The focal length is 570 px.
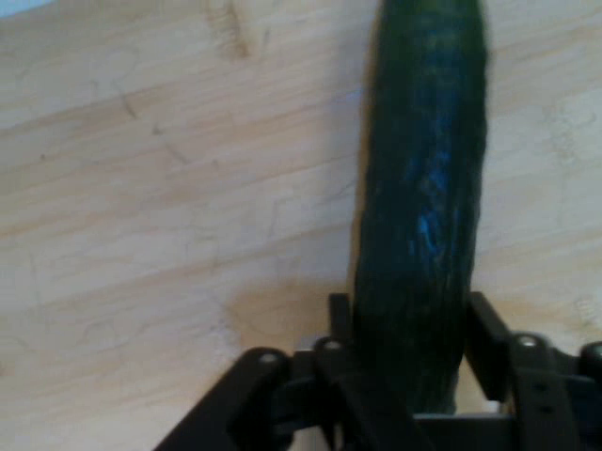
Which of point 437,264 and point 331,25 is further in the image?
point 331,25

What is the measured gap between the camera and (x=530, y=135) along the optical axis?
0.216m

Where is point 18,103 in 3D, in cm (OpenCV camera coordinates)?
(-11.6, -5.0, 23.5)

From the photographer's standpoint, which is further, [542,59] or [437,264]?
[542,59]

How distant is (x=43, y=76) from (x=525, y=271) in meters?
0.206

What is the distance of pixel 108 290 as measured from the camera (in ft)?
0.751

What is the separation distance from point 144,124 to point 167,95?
0.015 m

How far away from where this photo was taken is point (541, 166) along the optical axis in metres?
0.215

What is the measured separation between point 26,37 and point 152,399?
0.157 metres

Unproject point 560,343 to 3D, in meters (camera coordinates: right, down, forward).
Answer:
(0.095, 0.044, 0.211)

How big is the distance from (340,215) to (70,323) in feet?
0.381

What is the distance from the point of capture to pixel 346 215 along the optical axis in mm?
221

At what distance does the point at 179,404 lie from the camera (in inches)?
8.86

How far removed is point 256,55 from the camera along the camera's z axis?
0.227 m

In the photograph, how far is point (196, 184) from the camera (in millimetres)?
228

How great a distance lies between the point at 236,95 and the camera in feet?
0.745

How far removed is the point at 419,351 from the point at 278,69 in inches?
4.91

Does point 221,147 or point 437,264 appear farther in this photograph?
point 221,147

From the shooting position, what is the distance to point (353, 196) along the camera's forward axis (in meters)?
0.221

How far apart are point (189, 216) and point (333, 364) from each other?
0.118m

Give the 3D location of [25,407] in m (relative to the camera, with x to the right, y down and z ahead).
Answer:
(-0.110, 0.073, 0.230)
